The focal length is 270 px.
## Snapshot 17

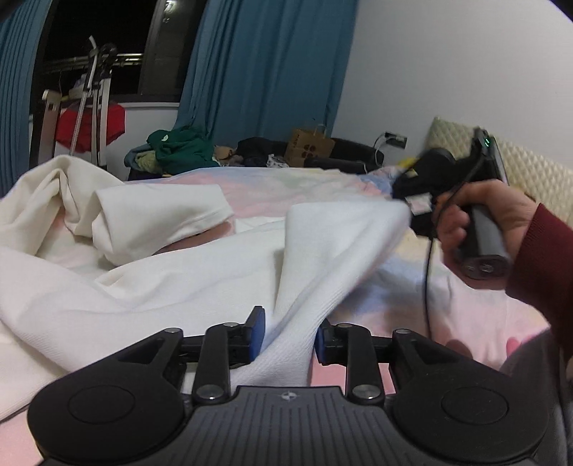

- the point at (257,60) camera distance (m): 1.62
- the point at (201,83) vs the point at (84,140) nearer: point at (84,140)
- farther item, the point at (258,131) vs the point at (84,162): point at (258,131)
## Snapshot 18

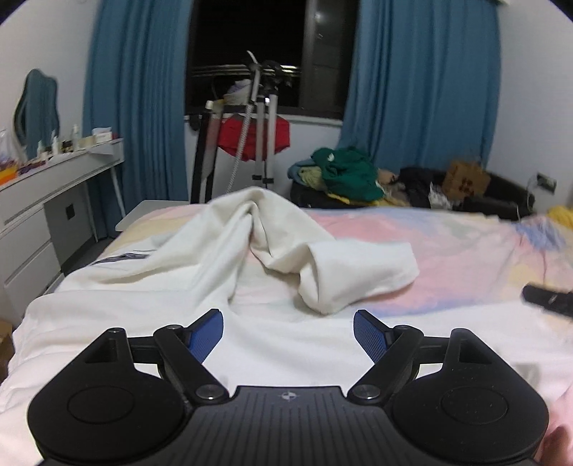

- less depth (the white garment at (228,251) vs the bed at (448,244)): white garment
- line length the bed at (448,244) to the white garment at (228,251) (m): 0.59
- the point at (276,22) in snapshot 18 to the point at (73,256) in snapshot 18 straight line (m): 2.36
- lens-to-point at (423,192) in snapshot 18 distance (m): 1.43
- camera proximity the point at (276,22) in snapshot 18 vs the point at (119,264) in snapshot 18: point at (119,264) in snapshot 18
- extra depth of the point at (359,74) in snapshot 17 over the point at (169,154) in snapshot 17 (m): 0.69
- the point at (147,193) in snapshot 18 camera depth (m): 1.77
